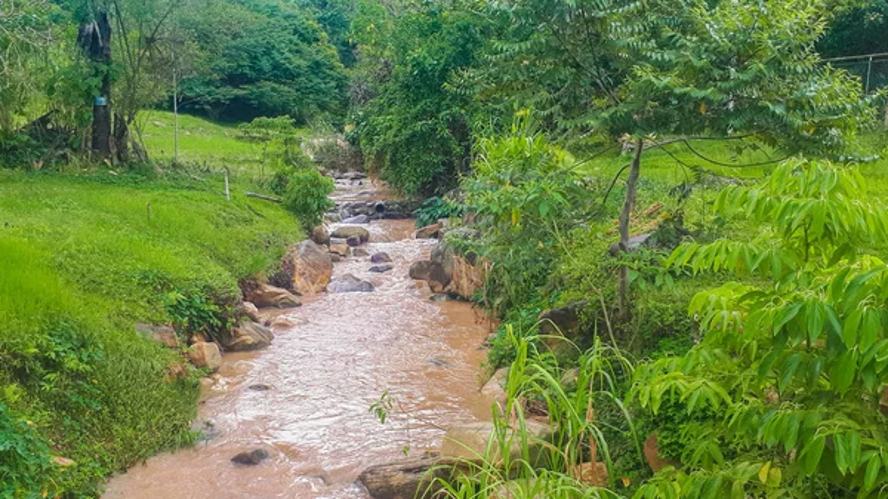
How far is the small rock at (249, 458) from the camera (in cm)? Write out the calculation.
Edge pixels: (231, 462), (268, 453)
Actual span: about 32.8 cm
Span in the image = sqrt((268 - 231)^2 + (462 - 453)^2) = 38 px
Focal length: about 690 px
Distance from the camera = focal length * actual span / span in the image = 690 * 32.8 / 38 = 595.6 cm
